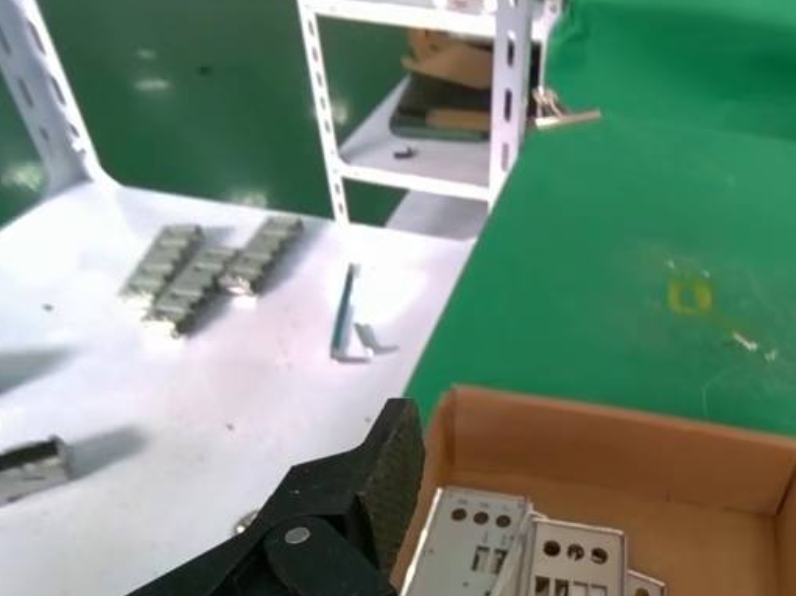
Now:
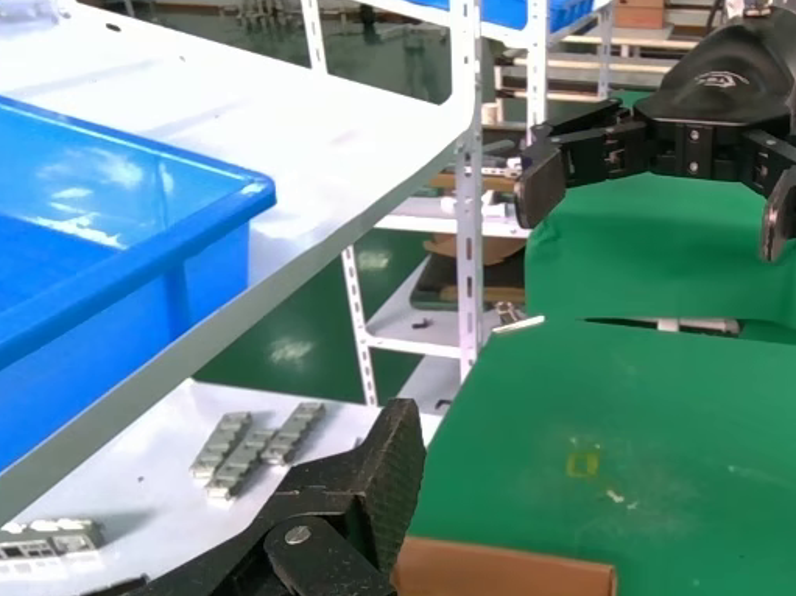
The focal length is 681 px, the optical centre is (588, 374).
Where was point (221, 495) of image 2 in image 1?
[166, 332]
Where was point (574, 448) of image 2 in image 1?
[674, 276]
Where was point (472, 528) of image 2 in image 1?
[550, 380]
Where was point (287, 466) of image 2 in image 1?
[257, 295]
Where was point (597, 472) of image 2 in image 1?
[712, 308]
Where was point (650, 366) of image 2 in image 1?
[752, 178]
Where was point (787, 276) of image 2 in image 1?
out of view
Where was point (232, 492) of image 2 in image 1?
[181, 329]
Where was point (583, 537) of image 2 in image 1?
[714, 397]
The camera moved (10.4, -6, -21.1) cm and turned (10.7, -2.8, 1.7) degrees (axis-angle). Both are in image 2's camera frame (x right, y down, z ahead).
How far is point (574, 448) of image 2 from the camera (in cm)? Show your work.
Same point in image 1: (674, 276)
Lens distortion: small
With the camera's turn undone = (674, 276) rotated by (-10.7, 2.8, -1.7) degrees = (706, 401)
Parallax in x = 706 − 574 = 132 px
Pixels from centre = 706 − 588 = 118 px
Depth = (focal length × move right − pixels from centre × move ahead) / parallax = (681 × 10.4 − 118 × (-21.1)) / 132 = (7082.4 − (-2489.8)) / 132 = 9572.2 / 132 = 72.5 cm
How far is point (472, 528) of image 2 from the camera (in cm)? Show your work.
Same point in image 1: (550, 380)
Lens distortion: small
With the camera's turn undone = (550, 380) rotated by (-10.7, 2.8, -1.7) degrees = (585, 509)
Parallax in x = 585 − 472 = 113 px
Pixels from centre = 585 − 588 = -3 px
Depth = (focal length × move right − pixels from centre × move ahead) / parallax = (681 × 10.4 − (-3) × (-21.1)) / 113 = (7082.4 − 63.3) / 113 = 7019.1 / 113 = 62.1 cm
